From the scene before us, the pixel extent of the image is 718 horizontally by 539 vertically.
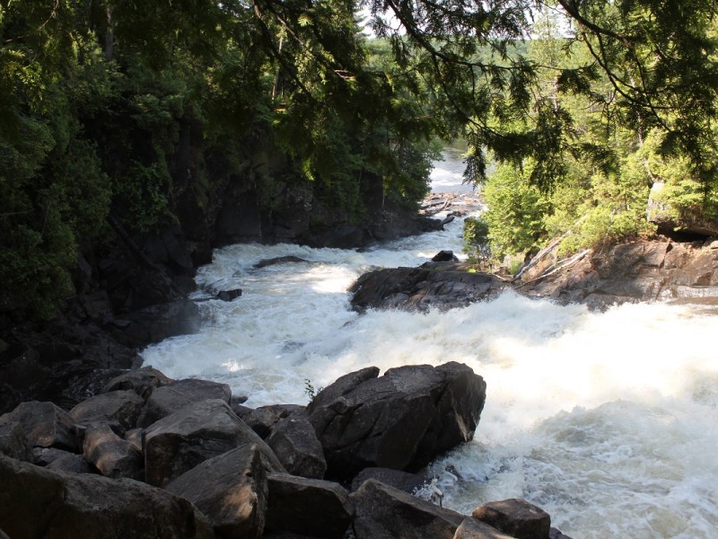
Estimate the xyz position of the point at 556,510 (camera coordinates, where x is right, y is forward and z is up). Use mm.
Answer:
(2308, 6550, -2812)

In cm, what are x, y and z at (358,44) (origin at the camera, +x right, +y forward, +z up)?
(-1, 525, 211)

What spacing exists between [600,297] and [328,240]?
15.2 metres

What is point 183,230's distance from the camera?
791 inches

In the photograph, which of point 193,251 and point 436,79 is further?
point 193,251

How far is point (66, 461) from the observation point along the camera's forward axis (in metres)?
5.63

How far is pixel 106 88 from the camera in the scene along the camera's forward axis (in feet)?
50.8

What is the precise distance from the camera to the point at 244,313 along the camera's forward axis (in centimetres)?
1658

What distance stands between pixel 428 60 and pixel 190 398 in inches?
218

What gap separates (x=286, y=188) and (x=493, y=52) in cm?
2159

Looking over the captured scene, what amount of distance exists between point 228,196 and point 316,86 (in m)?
18.9

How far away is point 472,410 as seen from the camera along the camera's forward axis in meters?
8.26

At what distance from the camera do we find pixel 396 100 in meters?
5.15

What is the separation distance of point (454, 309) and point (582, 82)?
10468mm

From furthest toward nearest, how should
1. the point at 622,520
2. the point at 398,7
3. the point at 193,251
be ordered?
1. the point at 193,251
2. the point at 622,520
3. the point at 398,7

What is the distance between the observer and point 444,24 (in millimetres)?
4783

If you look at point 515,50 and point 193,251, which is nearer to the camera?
point 515,50

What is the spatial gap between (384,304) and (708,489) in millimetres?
10630

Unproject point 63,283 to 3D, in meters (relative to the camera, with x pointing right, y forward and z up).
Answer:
(-6.50, 12.18, -0.30)

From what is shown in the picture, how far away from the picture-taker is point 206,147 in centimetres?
2164

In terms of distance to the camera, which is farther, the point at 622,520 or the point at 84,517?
the point at 622,520

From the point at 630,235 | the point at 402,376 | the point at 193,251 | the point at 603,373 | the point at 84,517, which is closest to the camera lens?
the point at 84,517

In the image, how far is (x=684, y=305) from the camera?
44.0 ft
